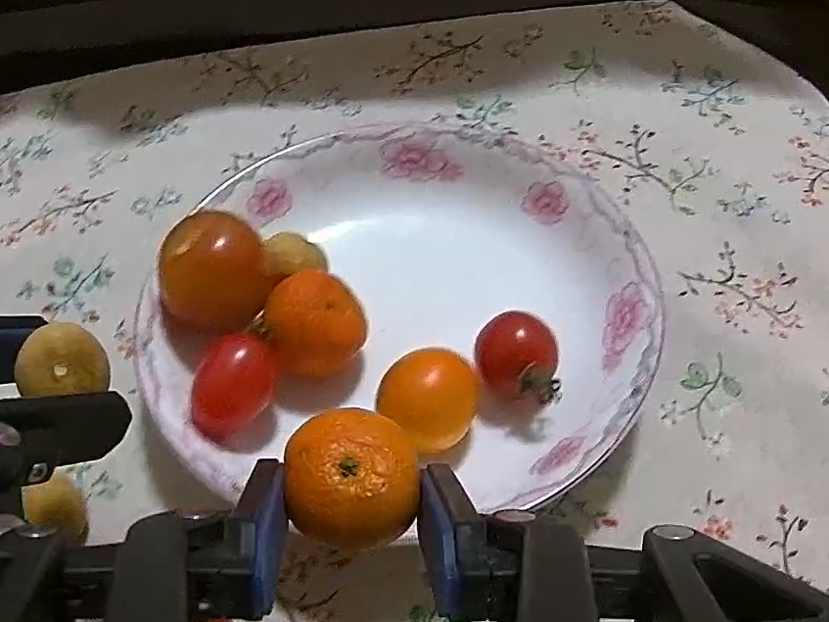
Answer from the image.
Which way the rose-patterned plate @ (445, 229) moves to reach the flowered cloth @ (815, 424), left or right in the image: right.
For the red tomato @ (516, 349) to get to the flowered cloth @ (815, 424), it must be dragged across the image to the right.
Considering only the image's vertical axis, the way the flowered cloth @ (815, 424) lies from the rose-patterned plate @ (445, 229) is down.
